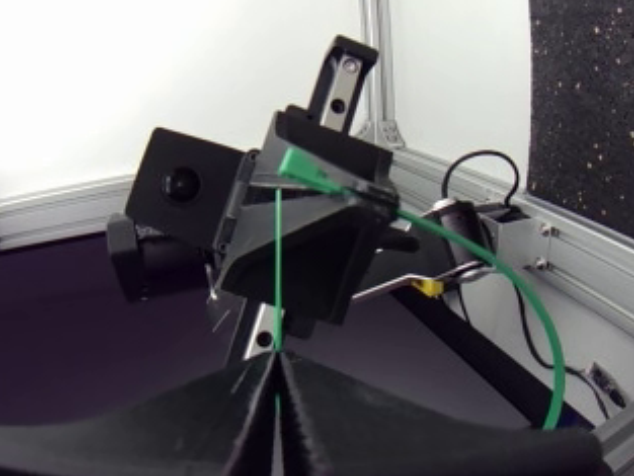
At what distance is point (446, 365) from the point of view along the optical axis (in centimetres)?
182.0

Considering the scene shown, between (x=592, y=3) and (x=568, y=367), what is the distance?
0.40 metres

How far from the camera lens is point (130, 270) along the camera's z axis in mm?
248

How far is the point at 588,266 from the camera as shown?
0.41 metres

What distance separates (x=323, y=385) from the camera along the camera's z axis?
7.7 cm

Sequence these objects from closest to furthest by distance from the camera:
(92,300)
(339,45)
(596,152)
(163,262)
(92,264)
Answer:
(339,45)
(163,262)
(596,152)
(92,300)
(92,264)

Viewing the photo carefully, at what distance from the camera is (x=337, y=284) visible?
0.530ft

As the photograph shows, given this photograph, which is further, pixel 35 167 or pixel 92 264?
pixel 92 264

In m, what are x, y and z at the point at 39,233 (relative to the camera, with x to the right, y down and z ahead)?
(-0.446, -0.007, 0.648)

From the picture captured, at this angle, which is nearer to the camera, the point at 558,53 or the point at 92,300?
the point at 558,53

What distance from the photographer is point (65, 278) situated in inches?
102.49

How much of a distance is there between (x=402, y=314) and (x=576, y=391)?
1730 mm

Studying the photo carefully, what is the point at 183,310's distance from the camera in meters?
2.37

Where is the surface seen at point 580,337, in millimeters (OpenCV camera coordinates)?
(308, 114, 465)

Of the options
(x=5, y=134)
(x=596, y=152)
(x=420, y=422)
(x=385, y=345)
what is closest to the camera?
(x=420, y=422)

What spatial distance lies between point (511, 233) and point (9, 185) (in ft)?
2.43

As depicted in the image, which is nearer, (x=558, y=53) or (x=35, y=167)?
(x=558, y=53)

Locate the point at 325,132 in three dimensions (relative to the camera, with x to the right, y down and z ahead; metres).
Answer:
(0.003, -0.040, 0.171)

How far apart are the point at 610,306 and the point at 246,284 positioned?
0.39 meters

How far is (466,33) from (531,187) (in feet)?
0.75

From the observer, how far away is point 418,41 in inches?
26.35

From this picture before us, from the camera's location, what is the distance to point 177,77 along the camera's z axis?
0.69 meters

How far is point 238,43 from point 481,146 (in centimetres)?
41.6
